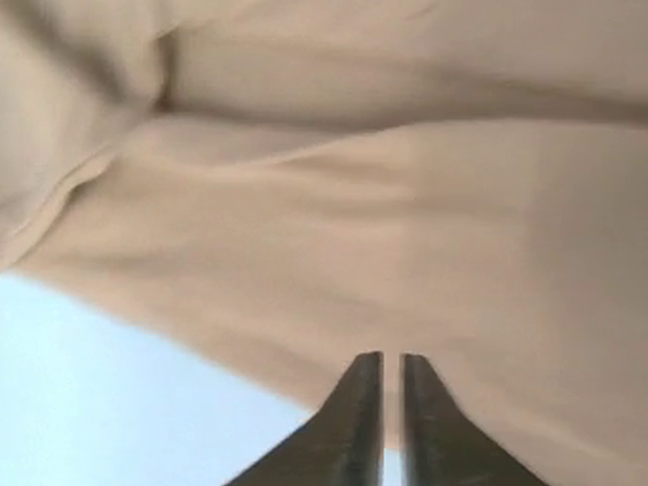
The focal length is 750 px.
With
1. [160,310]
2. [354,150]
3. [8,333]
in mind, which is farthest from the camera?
[8,333]

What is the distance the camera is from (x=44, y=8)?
0.332m

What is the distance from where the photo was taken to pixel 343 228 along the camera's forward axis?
259 millimetres

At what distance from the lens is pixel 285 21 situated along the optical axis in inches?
10.37

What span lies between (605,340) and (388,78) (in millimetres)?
108

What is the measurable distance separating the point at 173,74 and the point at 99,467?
0.191 metres

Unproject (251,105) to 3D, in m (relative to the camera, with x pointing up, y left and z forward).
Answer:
(0.050, 0.026, 0.277)

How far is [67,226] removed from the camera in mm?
336

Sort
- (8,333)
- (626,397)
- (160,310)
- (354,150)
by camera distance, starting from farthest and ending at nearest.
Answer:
(8,333) > (160,310) > (354,150) > (626,397)

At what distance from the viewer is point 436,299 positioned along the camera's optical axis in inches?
9.45

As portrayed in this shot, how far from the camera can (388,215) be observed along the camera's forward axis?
24.8 centimetres

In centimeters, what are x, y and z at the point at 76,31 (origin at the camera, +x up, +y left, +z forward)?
(8.7, 10.1, 32.3)

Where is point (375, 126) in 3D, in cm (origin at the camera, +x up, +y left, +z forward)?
(3.9, -1.7, 24.8)

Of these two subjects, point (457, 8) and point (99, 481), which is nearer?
point (457, 8)

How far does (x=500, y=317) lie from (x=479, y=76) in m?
0.074

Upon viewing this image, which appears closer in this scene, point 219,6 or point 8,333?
point 219,6

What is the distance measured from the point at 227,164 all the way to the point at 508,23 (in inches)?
4.65

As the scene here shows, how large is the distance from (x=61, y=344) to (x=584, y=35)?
0.274 meters

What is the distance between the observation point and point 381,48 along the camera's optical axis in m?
0.244

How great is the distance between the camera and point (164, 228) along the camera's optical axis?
30.5 centimetres

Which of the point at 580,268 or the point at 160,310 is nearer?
the point at 580,268

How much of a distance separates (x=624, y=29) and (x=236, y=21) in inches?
5.40

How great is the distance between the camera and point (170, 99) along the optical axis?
30.0 cm
